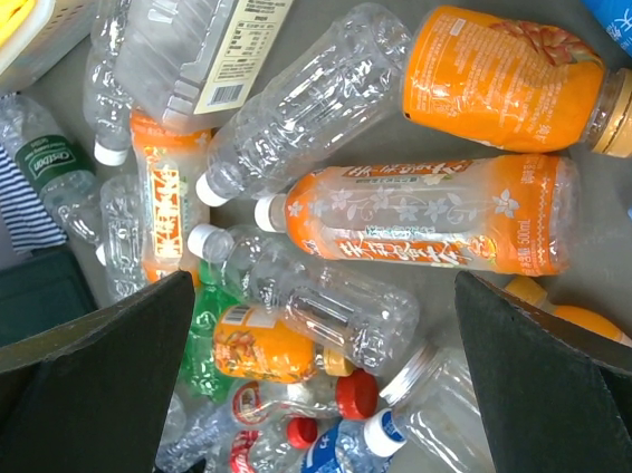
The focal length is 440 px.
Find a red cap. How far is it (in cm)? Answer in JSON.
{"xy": [302, 431], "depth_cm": 41.9}
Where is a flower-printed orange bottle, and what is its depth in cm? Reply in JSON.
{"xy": [499, 215], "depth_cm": 21.9}
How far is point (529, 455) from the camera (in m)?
0.094
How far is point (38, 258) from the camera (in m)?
0.588
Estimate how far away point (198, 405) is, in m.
0.510
